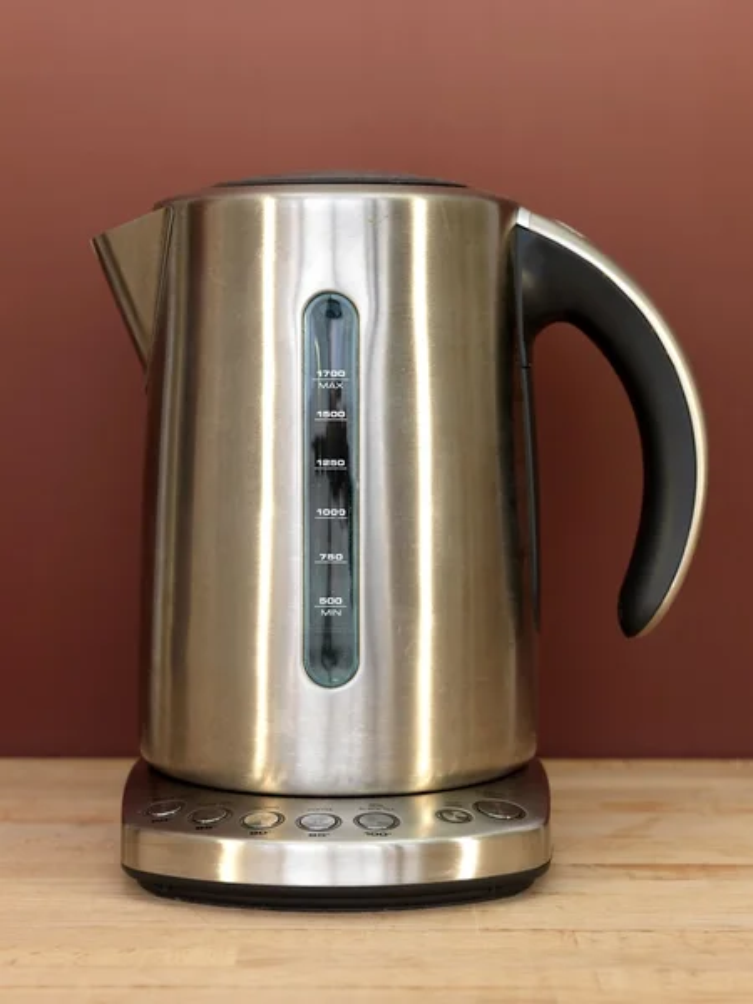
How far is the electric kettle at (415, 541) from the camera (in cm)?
69.6
